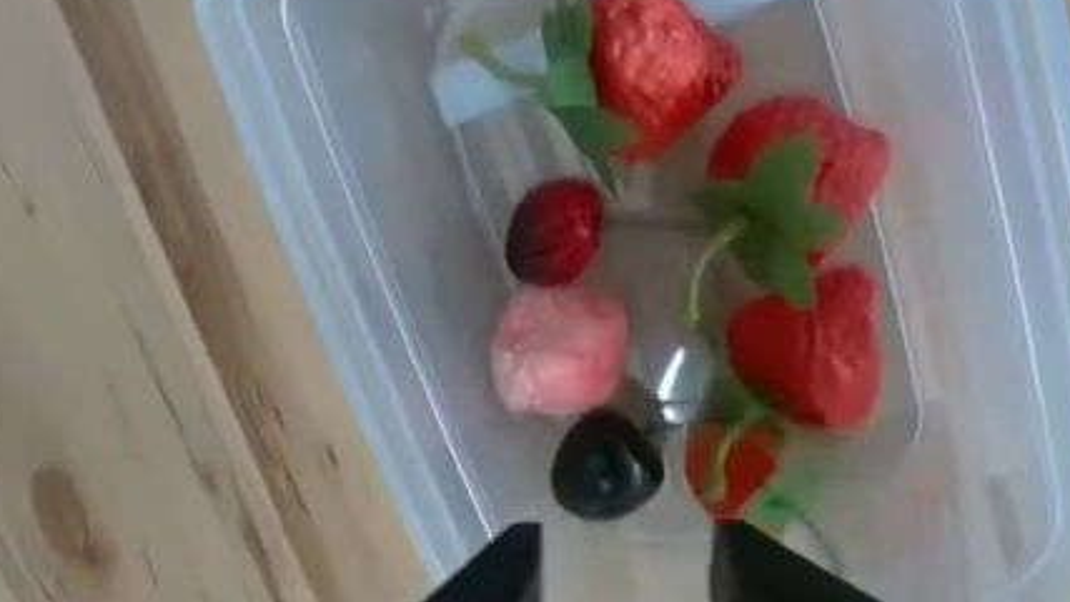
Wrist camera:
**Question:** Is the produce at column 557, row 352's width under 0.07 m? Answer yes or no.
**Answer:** yes

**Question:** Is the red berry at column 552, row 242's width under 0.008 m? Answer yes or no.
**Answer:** no

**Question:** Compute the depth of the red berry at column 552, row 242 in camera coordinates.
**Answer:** The camera is 0.169 m from the red berry at column 552, row 242.

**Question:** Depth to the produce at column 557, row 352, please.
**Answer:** Estimated at 0.170 m.

